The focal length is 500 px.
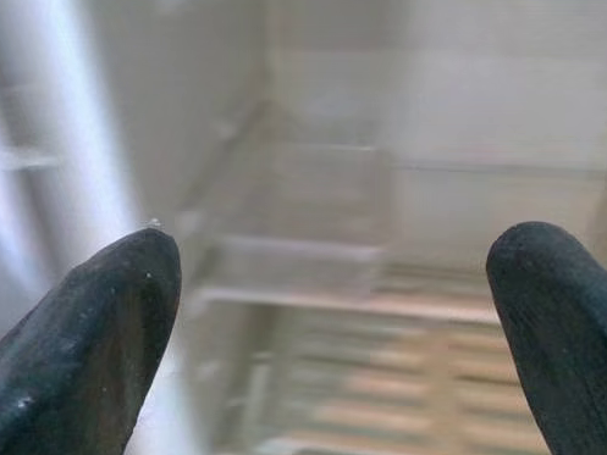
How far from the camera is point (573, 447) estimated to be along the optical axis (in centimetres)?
7.5

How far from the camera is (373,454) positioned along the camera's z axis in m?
0.398

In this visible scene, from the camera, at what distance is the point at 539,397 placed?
84 mm

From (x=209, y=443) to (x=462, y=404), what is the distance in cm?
21.4

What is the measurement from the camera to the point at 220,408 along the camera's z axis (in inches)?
16.72

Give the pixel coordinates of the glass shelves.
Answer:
(388, 415)

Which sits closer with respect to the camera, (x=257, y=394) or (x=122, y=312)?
(x=122, y=312)

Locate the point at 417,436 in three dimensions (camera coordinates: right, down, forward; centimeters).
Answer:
(9.2, 17.0, 40.7)

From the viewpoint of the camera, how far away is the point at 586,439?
71 millimetres

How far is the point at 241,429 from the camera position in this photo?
16.28 inches

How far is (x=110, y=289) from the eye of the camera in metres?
0.072

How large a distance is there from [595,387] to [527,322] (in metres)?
0.020

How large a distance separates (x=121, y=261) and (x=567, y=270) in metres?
0.071

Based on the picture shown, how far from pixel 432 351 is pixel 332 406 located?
112mm

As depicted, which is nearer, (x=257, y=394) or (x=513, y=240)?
(x=513, y=240)

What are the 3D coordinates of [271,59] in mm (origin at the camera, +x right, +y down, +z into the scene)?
(-30, -159, 470)

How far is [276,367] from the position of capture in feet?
1.528
